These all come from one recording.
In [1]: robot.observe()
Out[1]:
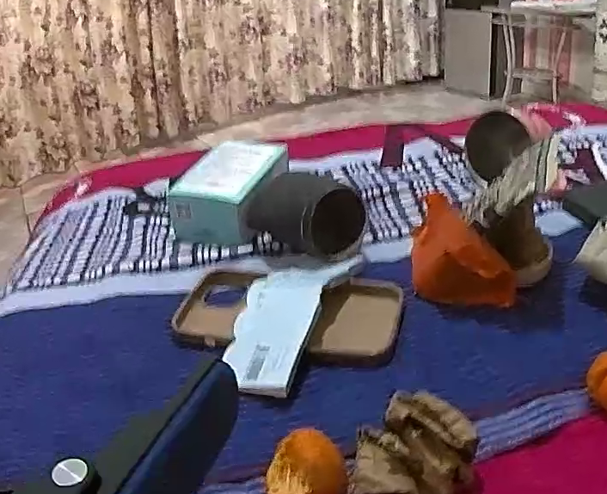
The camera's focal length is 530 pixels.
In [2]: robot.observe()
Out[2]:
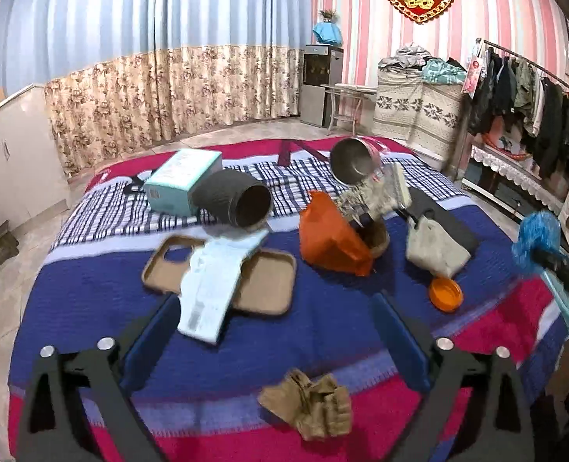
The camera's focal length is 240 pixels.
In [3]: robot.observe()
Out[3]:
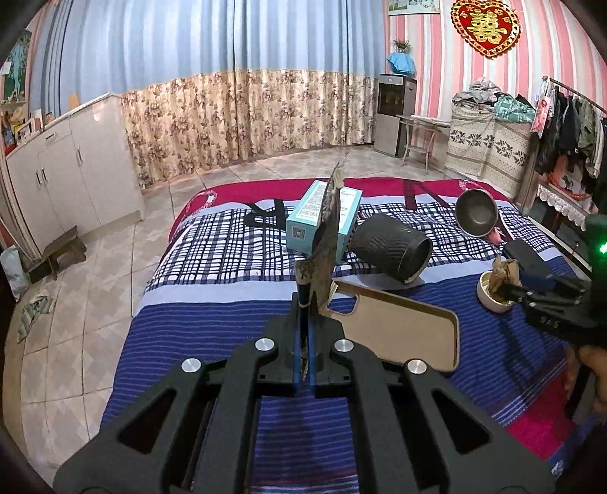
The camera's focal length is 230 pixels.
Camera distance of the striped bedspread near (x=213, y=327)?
200 millimeters
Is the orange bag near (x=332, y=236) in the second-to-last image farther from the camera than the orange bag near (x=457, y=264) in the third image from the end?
no
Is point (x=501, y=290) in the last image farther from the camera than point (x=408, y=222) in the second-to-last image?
no
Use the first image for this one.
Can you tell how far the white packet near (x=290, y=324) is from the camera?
321 millimeters
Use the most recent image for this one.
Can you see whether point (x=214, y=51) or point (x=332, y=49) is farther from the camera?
point (x=332, y=49)
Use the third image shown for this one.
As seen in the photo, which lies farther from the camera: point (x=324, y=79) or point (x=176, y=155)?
point (x=324, y=79)
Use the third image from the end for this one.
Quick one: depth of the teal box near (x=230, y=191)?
435 millimeters
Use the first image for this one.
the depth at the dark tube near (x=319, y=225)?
389 millimeters
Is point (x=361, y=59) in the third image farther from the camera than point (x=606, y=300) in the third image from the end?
yes
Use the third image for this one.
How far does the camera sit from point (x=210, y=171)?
2080 millimeters
